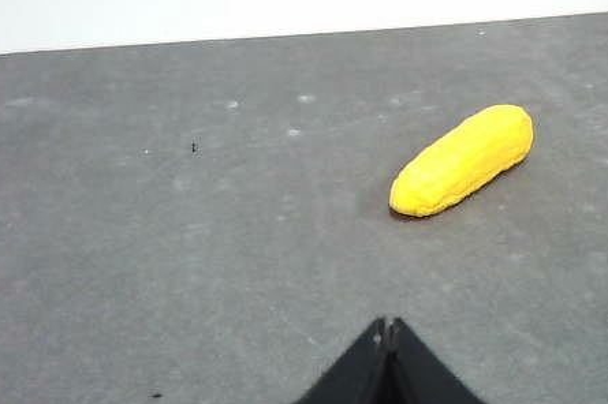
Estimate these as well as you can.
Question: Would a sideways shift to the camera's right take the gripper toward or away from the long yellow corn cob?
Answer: toward

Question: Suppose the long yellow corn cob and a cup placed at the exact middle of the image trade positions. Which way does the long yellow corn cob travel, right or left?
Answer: left

